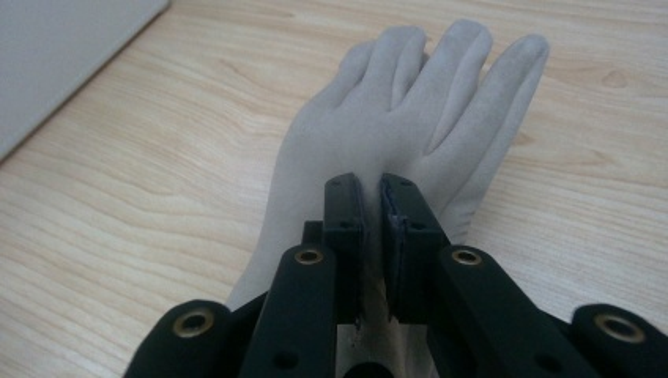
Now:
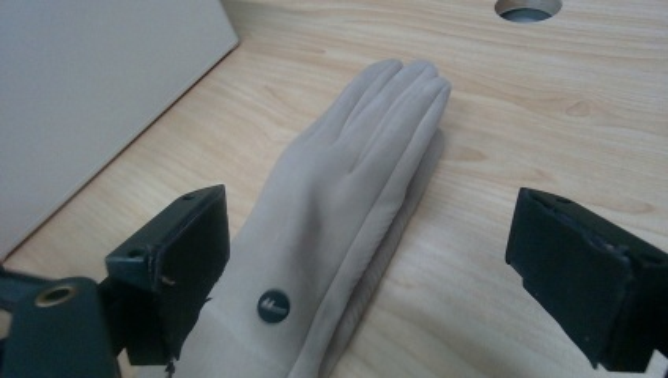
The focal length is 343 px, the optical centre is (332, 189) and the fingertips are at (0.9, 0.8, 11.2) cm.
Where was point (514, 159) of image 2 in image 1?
[565, 141]
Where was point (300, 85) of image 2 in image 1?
[270, 58]
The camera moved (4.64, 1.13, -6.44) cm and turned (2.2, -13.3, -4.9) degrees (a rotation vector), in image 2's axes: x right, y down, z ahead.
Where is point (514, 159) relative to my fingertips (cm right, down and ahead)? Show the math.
Same point in image 1: (565, 141)
Lens distortion: small
Without the rotation = (565, 141) rotated by (-2.2, 13.3, 4.9) degrees = (708, 174)
Parallax in x = 708 - 514 = 194 px
Pixels from centre = 708 - 332 = 376 px
Depth = (focal length * move right - pixels from centre * move ahead) / parallax = (343 * 4.64 - 376 * (-6.44)) / 194 = (1591.52 - (-2421.44)) / 194 = 4012.96 / 194 = 20.7 cm
Right of the camera = (x - centre x) * depth / focal length = (514 - 332) * 20.7 / 343 = 11.0 cm
Down from the camera = (y - centre y) * depth / focal length = (159 - 189) * 20.7 / 343 = -1.8 cm
From the fingertips = (right, down, depth) - fingertips = (11.0, -1.8, 20.7) - (0.9, 0.8, 11.2) = (10.1, -2.6, 9.5) cm
If I closed now, would that point be between the fingertips? no
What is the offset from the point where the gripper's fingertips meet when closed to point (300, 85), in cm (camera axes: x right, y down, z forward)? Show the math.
Same point in image 1: (270, 58)
Lens distortion: small
Without the rotation = (270, 58) rotated by (-2.2, 13.3, 4.9) degrees = (361, 73)
Parallax in x = 361 - 300 = 61 px
Pixels from centre = 361 - 332 = 29 px
Depth = (focal length * move right - pixels from centre * move ahead) / parallax = (343 * 4.64 - 29 * (-6.44)) / 61 = (1591.52 - (-186.76)) / 61 = 1778.28 / 61 = 29.2 cm
Right of the camera = (x - centre x) * depth / focal length = (300 - 332) * 29.2 / 343 = -2.7 cm
Down from the camera = (y - centre y) * depth / focal length = (85 - 189) * 29.2 / 343 = -8.9 cm
From the fingertips = (right, down, depth) - fingertips = (-2.7, -8.9, 29.2) - (0.9, 0.8, 11.2) = (-3.6, -9.7, 18.0) cm
If I closed now, would that point be between the fingertips? no
